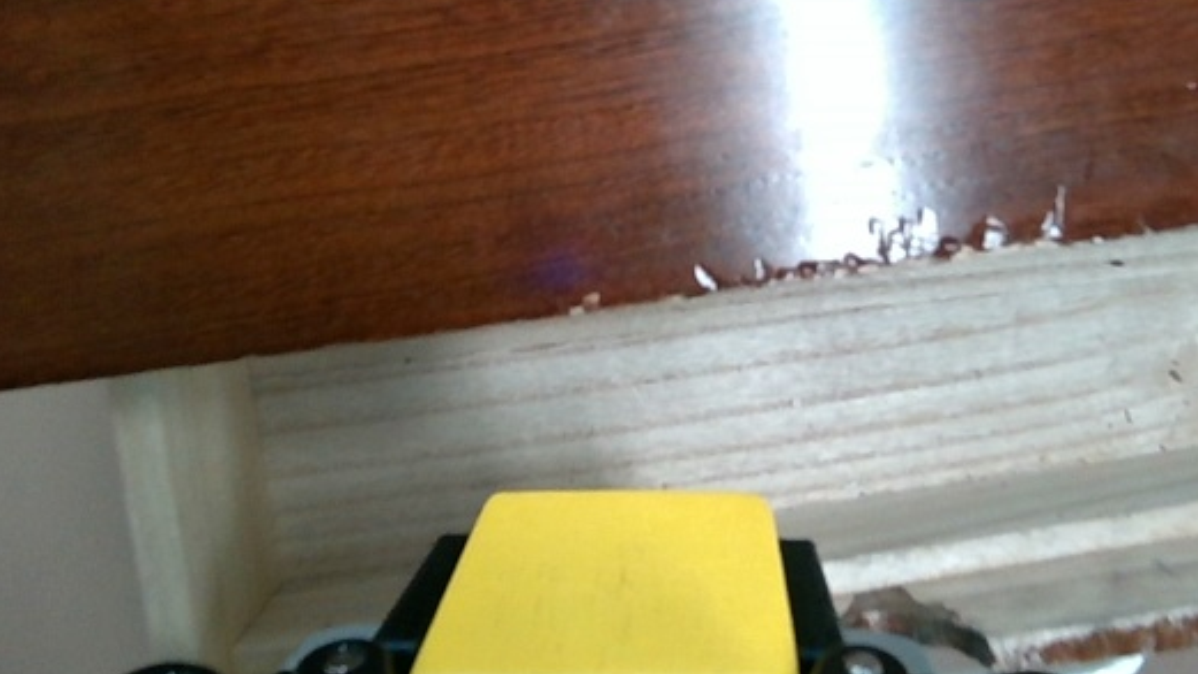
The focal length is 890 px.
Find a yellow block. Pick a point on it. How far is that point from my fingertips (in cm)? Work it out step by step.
Where the fingertips would meet: pixel (632, 587), depth ≈ 16.4 cm
Yellow block: pixel (605, 668), depth ≈ 11.2 cm
Ahead = object depth − fingertip depth = 11.2 − 16.4 = -5.2 cm
Right of the fingertips ≈ 0.0 cm
Down from the fingertips ≈ -0.9 cm
Distance = √(ahead² + right² + down²) = √((-5.2)² + 0.0² + (-0.9)²) = 5.3 cm
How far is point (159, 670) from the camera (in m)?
0.112
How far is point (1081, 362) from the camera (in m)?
0.263
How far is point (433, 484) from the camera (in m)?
0.243
